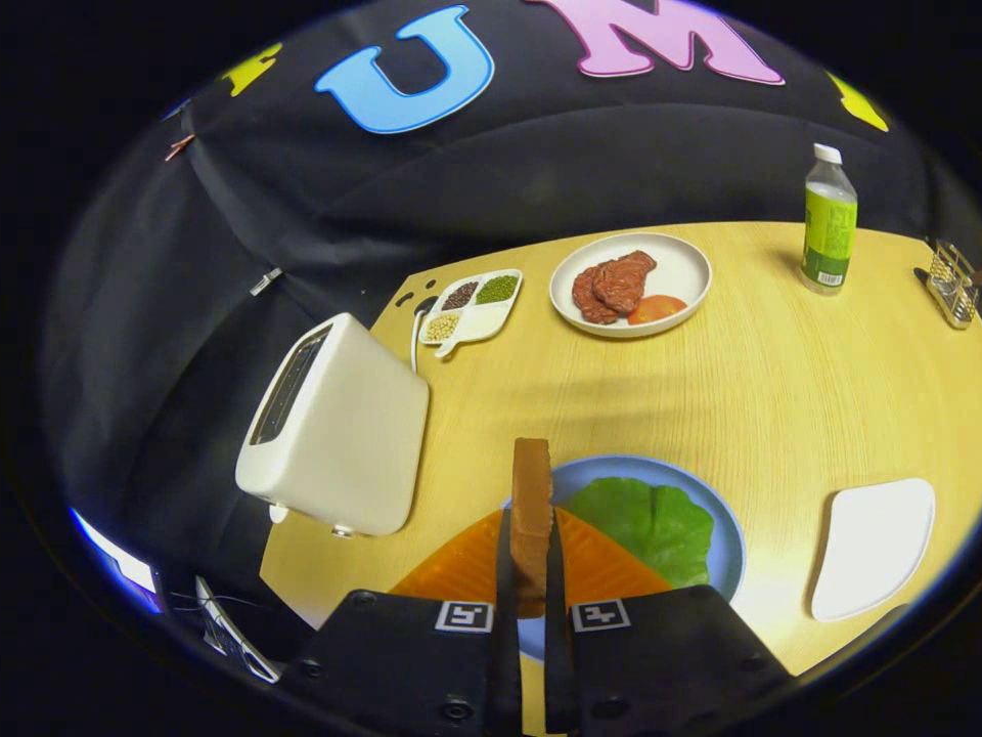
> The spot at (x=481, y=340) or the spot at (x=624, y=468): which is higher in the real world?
the spot at (x=624, y=468)
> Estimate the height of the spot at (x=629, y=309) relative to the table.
2.1 cm
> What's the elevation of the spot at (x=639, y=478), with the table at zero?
1.5 cm
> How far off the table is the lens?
26.0 cm
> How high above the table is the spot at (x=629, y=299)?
2.7 cm
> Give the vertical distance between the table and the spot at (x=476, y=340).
0.0 cm
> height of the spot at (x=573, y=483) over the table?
1.8 cm
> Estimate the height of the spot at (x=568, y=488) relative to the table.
1.6 cm
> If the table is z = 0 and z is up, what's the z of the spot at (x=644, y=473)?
1.8 cm
